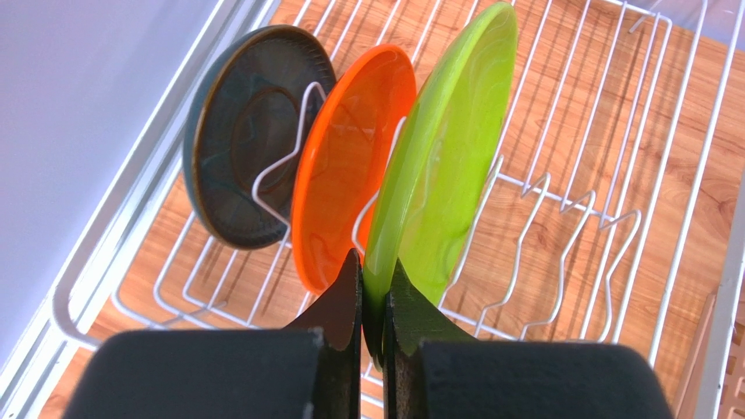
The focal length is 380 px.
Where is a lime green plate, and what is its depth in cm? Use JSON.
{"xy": [443, 153], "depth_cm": 18.0}
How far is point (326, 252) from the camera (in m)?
0.195
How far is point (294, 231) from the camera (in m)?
0.168
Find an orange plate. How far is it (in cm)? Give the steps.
Location: (373, 93)
Edge pixels: (298, 274), (390, 45)
Size in the image = √((390 - 298)² + (274 - 45)²) = 247 px
Real size ≈ 12.3 cm
Distance from the camera = focal length · real size / size in the image = 380 · 12.3 / 247 = 18.9 cm
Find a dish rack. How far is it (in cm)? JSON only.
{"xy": [567, 207], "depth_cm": 30.7}
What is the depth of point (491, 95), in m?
0.185
